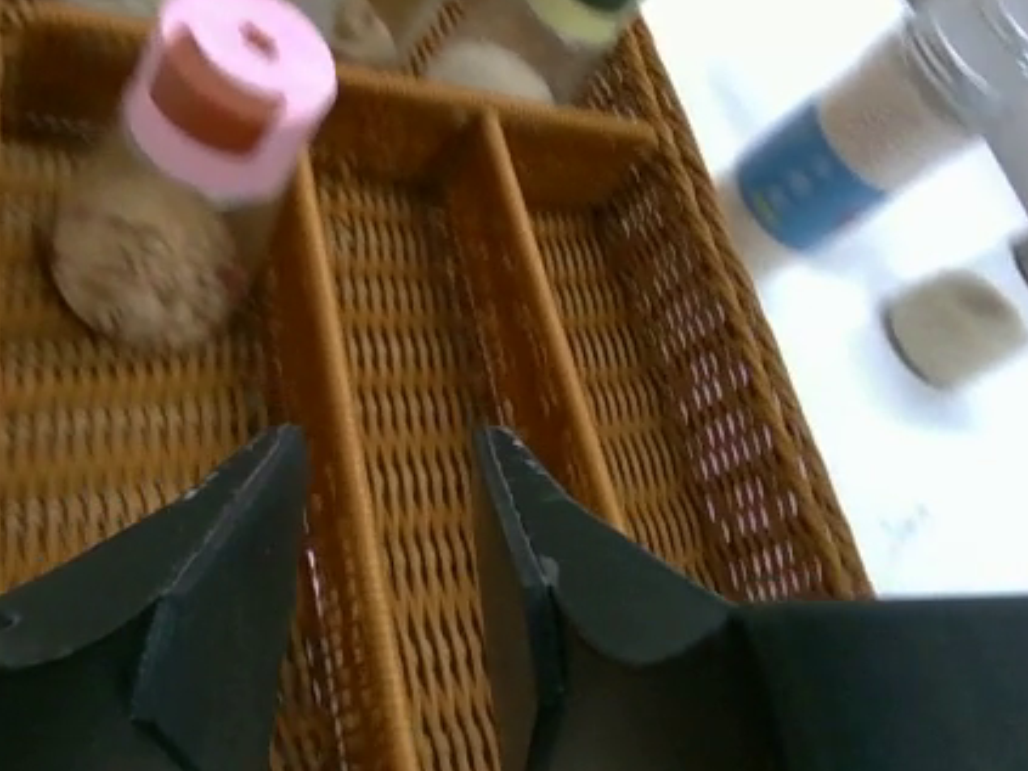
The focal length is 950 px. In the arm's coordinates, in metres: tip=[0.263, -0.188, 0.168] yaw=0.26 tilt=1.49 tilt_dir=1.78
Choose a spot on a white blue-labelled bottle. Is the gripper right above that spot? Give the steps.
White blue-labelled bottle: pixel (963, 59)
Spot straight below the gripper: (133, 677)
Gap right in the image ≈ 0.246 m
Gap up in the image ≈ 0.227 m
Image right, in the arm's axes = (cos(yaw), sin(yaw)) = (cos(0.26), sin(0.26)) = (0.966, 0.257)
Image up, in the arm's axes = (-sin(yaw), cos(yaw)) = (-0.257, 0.966)
Move = gap right × image right + gap up × image up = 0.246 × (0.966, 0.257) + 0.227 × (-0.257, 0.966) = (0.179, 0.283) m
New position = tip + move = (0.263, -0.188) + (0.179, 0.283) = (0.442, 0.095) m
Length of the move = √(0.179² + 0.283²) = 0.335 m
Lined up (within 0.02 m)? 0.335 ≥ 0.02, so no
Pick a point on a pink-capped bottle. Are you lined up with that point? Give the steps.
Pink-capped bottle: pixel (166, 220)
Spot straight below the gripper: (133, 677)
Gap right in the image ≈ -0.026 m (as if seen from straight overhead; perspective puts the point's pixel right of the landing spot)
Gap up in the image ≈ 0.105 m
Image right, in the arm's axes = (cos(yaw), sin(yaw)) = (cos(0.26), sin(0.26)) = (0.966, 0.257)
Image up, in the arm's axes = (-sin(yaw), cos(yaw)) = (-0.257, 0.966)
Move = gap right × image right + gap up × image up = -0.026 × (0.966, 0.257) + 0.105 × (-0.257, 0.966) = (-0.052, 0.095) m
New position = tip + move = (0.263, -0.188) + (-0.052, 0.095) = (0.211, -0.093) m
Length of the move = √((-0.052)² + 0.095²) = 0.108 m
Lined up (within 0.02 m)? 0.108 ≥ 0.02, so no
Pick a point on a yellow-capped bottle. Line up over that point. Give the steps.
Yellow-capped bottle: pixel (533, 42)
Spot straight below the gripper: (133, 677)
Gap right in the image ≈ 0.096 m
Gap up in the image ≈ 0.233 m
Image right, in the arm's axes = (cos(yaw), sin(yaw)) = (cos(0.26), sin(0.26)) = (0.966, 0.257)
Image up, in the arm's axes = (-sin(yaw), cos(yaw)) = (-0.257, 0.966)
Move = gap right × image right + gap up × image up = 0.096 × (0.966, 0.257) + 0.233 × (-0.257, 0.966) = (0.033, 0.250) m
New position = tip + move = (0.263, -0.188) + (0.033, 0.250) = (0.296, 0.062) m
Length of the move = √(0.033² + 0.250²) = 0.252 m
Lined up before the move (within 0.02 m)? 0.252 ≥ 0.02, so no
